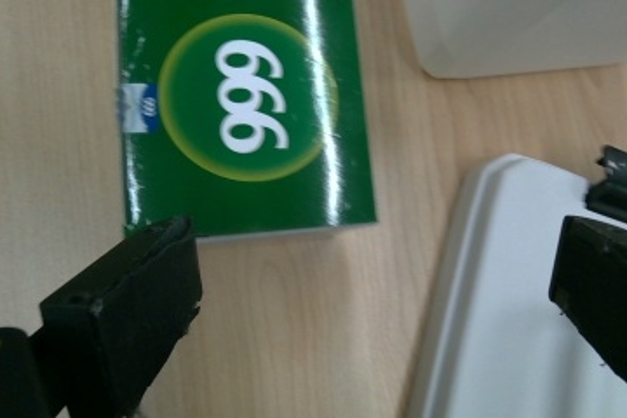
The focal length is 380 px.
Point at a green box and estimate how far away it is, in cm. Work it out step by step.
Position in the image: (242, 115)
Opposite edges: (120, 120), (362, 108)
Size in pixels = √((362 - 120)² + (120 - 108)²) = 242 px
Physical size ≈ 7.3 cm
Depth = focal length × physical size / size in pixels = 380 × 7.3 / 242 = 11.5 cm
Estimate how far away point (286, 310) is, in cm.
18.4
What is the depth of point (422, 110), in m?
0.213
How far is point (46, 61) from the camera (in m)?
0.175
